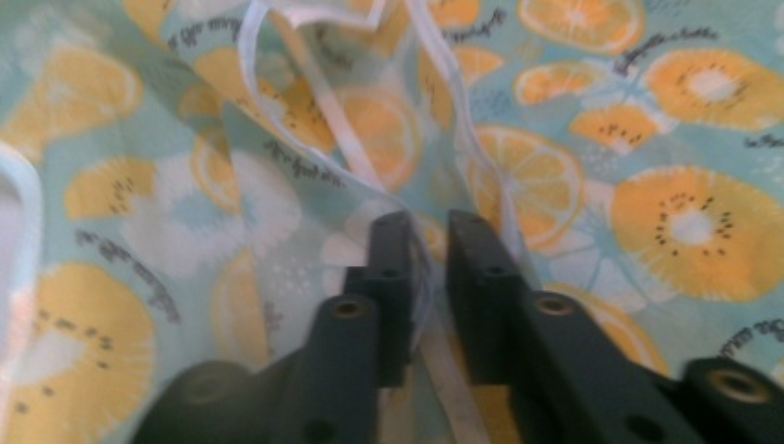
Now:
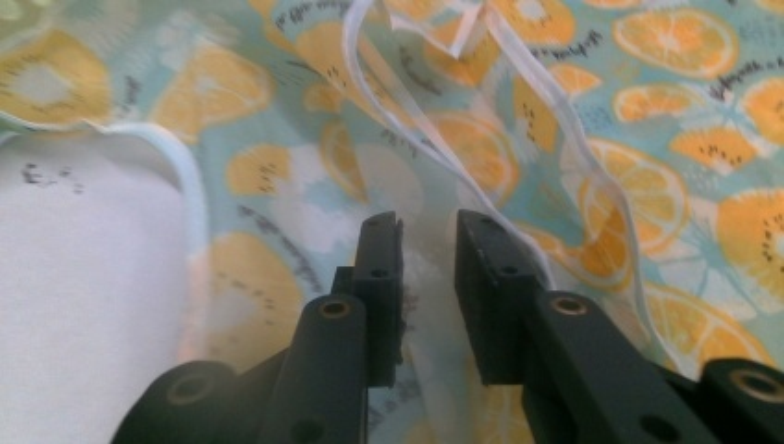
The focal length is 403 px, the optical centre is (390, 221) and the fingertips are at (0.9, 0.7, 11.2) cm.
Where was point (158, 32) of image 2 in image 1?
[19, 35]
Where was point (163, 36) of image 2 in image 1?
[25, 39]
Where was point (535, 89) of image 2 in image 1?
[439, 72]
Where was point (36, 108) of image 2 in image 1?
out of view
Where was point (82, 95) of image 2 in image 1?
out of view
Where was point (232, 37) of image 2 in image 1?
[99, 37]
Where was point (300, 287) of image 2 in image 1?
[153, 319]
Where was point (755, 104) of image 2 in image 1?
[657, 78]
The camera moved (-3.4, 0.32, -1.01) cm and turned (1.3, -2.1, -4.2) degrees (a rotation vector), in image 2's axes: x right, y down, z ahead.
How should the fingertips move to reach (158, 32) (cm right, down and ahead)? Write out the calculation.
Match in image 1: (19, 35)
Lens distortion: small
Corrected for the turn = (19, 35) rotated by (-1.3, 2.1, 4.2) degrees = (63, 27)
Parallax in x = 63 − 158 = -95 px
Pixels from centre = 63 − 390 = -327 px
Depth = (focal length × move right − pixels from centre × move ahead) ÷ parallax = (403 × (-3.4) − (-327) × (-1.01)) ÷ (-95) = (-1370.2 − 330.27) ÷ (-95) = -1700.47 ÷ (-95) = 17.9 cm
Right of the camera ≈ -10.5 cm
Down from the camera ≈ -8.5 cm
Offset = (right, down, depth) − fingertips = (-10.5, -8.5, 17.9) − (0.9, 0.7, 11.2) = (-11.4, -9.2, 6.7) cm
If I closed now, would that point be between the fingertips? no
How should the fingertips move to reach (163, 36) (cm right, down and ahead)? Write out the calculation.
Match in image 1: (25, 39)
Lens distortion: small
Corrected for the turn = (25, 39) rotated by (-1.3, 2.1, 4.2) degrees = (68, 31)
Parallax in x = 68 − 163 = -95 px
Pixels from centre = 68 − 390 = -322 px
Depth = (focal length × move right − pixels from centre × move ahead) ÷ parallax = (403 × (-3.4) − (-322) × (-1.01)) ÷ (-95) = (-1370.2 − 325.22) ÷ (-95) = -1695.42 ÷ (-95) = 17.8 cm
Right of the camera = (x − centre x) × depth ÷ focal length = (163 − 390) × 17.8 ÷ 403 = -10.0 cm
Down from the camera = (y − centre y) × depth ÷ focal length = (36 − 221) × 17.8 ÷ 403 = -8.2 cm
Offset = (right, down, depth) − fingertips = (-10.0, -8.2, 17.8) − (0.9, 0.7, 11.2) = (-10.9, -8.9, 6.6) cm
If I closed now, would that point be between the fingertips? no
